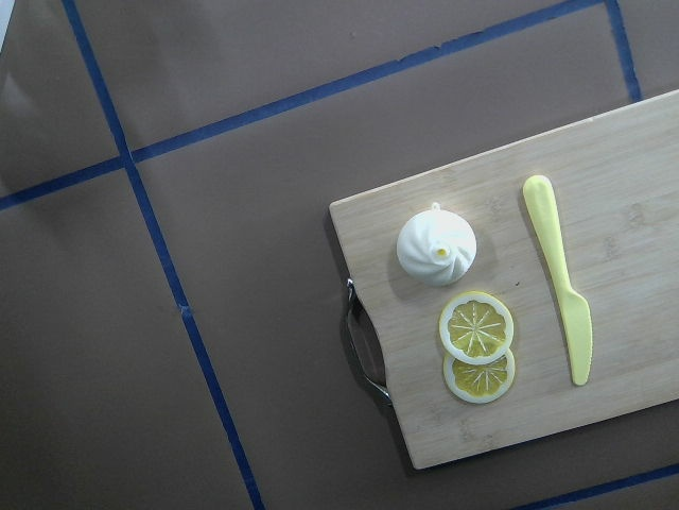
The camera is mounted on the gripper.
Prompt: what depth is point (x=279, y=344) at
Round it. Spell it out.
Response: seventeen inches

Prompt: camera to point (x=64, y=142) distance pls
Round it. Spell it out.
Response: sixteen inches

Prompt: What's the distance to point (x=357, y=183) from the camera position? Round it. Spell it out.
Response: sixteen inches

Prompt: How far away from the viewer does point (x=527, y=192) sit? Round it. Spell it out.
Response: fifteen inches

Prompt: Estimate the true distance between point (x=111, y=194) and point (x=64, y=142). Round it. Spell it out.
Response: two inches

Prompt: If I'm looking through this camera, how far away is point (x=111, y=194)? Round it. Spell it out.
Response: sixteen inches

